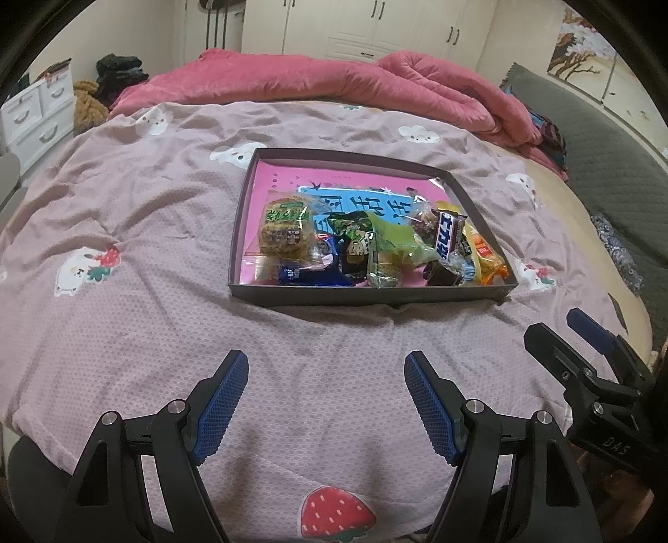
range to the snacks at pixel (363,248):
0.231 m.
farther from camera (the spot at pixel (357,456) vs the spot at pixel (306,293)):
The spot at pixel (306,293).
the bedsheet at pixel (167,293) distance from viewpoint:
0.185 m.
the spot at pixel (453,220) depth value:
0.244 m.
the spot at pixel (213,203) vs the spot at pixel (147,372) depth delta:
0.110 m.
the spot at pixel (294,194) distance from viewpoint:
0.214 m.
